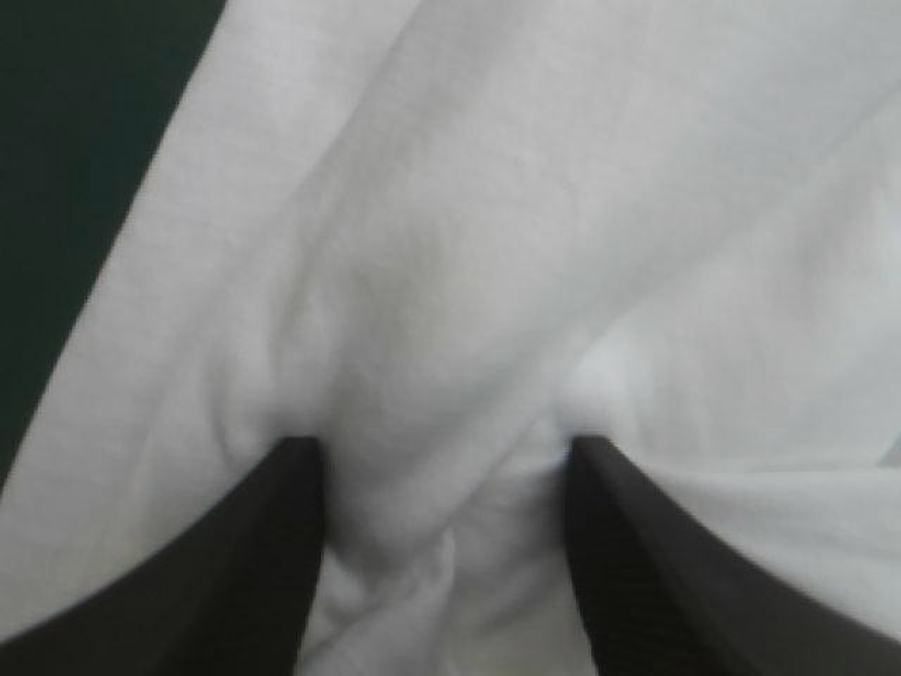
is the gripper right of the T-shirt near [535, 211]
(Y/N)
N
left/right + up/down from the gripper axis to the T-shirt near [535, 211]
0.5 in to the right, 1.8 in up.
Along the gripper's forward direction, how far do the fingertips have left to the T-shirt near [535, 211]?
Approx. 0.4 in.
